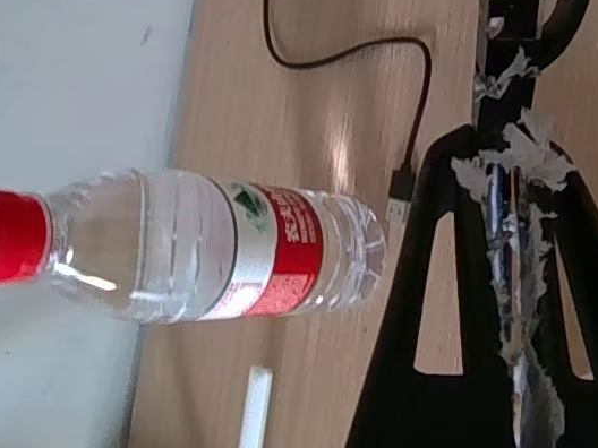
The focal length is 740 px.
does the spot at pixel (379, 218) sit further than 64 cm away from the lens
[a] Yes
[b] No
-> b
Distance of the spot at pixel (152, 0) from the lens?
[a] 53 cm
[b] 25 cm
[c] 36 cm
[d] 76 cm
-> a
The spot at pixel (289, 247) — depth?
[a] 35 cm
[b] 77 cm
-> a
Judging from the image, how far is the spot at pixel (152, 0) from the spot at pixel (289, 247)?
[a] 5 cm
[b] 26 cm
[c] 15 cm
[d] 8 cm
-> b
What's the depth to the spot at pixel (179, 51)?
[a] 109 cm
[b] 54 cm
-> b
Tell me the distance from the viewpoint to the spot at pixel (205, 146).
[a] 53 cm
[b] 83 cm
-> a
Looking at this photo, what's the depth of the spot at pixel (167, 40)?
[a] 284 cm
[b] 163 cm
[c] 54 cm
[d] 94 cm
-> c
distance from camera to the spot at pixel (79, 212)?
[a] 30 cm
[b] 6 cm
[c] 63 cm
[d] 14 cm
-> a
